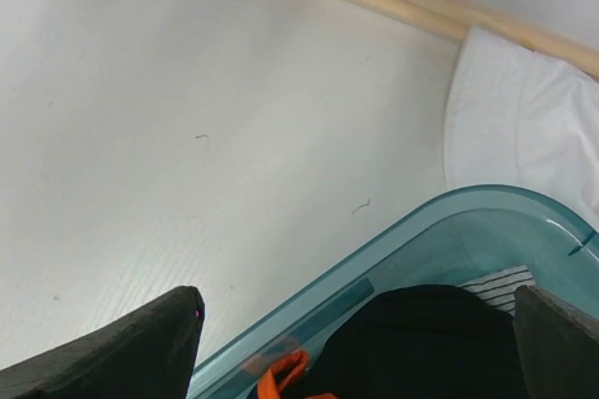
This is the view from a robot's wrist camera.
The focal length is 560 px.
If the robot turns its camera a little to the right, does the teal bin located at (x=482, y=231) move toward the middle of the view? yes
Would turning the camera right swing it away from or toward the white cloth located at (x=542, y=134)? toward
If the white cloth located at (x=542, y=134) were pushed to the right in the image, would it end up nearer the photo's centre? no
